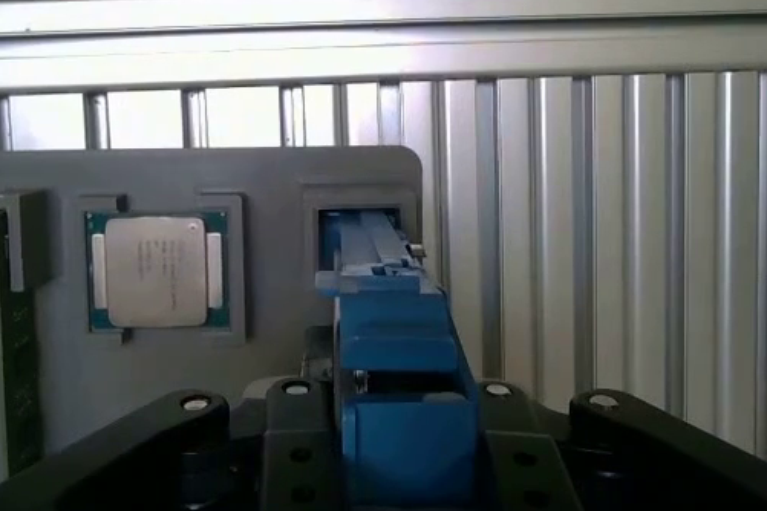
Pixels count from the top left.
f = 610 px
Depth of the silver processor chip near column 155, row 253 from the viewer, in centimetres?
Estimated at 22.8 cm.
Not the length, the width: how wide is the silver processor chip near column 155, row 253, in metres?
About 0.038 m.
